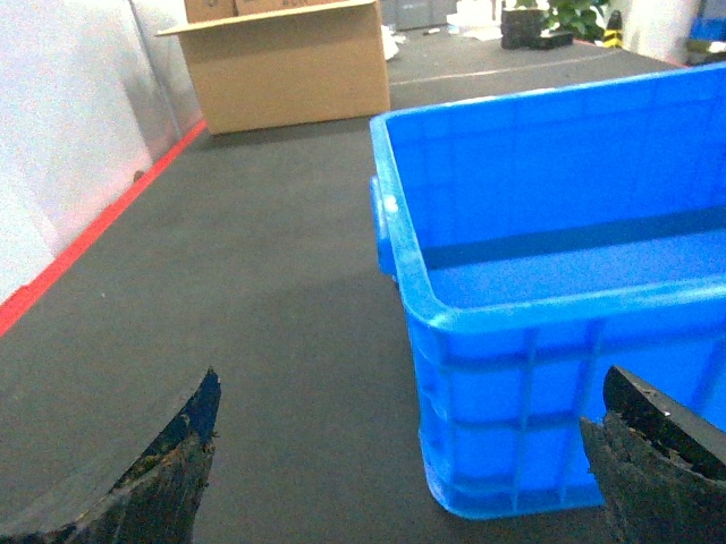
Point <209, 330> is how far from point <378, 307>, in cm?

About 18.3 cm.

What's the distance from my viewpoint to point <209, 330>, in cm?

About 49.3 cm.

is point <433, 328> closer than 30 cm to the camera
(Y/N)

Y.

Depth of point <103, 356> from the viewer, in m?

About 0.479 m.

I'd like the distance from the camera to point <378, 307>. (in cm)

About 48.3 cm.

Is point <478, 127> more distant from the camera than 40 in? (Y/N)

N.

